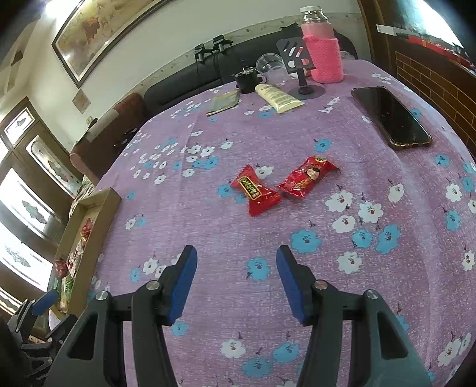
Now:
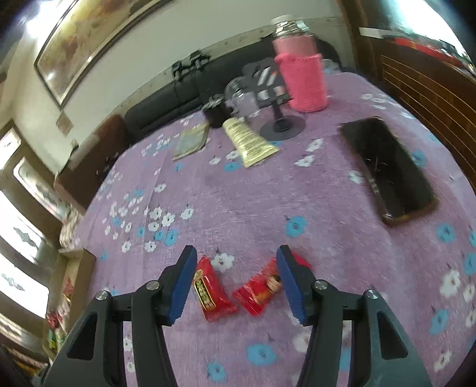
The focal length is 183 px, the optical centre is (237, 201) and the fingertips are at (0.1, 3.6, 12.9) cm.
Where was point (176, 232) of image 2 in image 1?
[217, 158]
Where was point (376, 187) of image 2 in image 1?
[383, 126]
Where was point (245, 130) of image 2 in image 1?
[276, 90]
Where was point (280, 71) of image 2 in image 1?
[306, 47]
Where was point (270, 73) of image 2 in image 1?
[298, 49]
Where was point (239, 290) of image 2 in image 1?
[282, 183]
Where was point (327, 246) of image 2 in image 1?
[349, 155]
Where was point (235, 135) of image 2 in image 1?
[267, 93]
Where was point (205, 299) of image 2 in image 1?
[252, 190]
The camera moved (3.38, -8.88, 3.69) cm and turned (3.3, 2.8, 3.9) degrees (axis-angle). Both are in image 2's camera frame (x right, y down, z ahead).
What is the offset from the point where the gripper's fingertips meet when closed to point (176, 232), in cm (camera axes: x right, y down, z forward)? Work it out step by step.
Match in image 1: (217, 158)
Lens distortion: small
Corrected for the turn = (217, 158) rotated by (-3.3, -2.8, -3.9) degrees = (206, 170)
Disparity in y = 170 - 232 = -62 px
Pixels from centre = 170 - 201 = -31 px
Depth = (focal length * move down - pixels from centre * move ahead) / disparity = (183 * (-8.88) - (-31) * 3.69) / (-62) = (-1625.04 - (-114.39)) / (-62) = -1510.65 / (-62) = 24.4 cm
Right of the camera: about -8.5 cm
Down from the camera: about 4.4 cm
From the fingertips = (right, down, depth) - fingertips = (-8.5, 4.4, 24.4) - (0.1, 3.6, 12.9) = (-8.6, 0.8, 11.5) cm
Would closing now pinch that exact spot? no
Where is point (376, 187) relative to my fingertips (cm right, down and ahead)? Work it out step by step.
Match in image 1: (383, 126)
Lens distortion: too large to triangulate
Depth: about 14.6 cm
Right of the camera: about 14.1 cm
Down from the camera: about -1.5 cm
From the fingertips = (right, down, depth) - fingertips = (14.1, -1.5, 14.6) - (0.1, 3.6, 12.9) = (14.0, -5.1, 1.7) cm
Would closing now pinch that exact spot? no
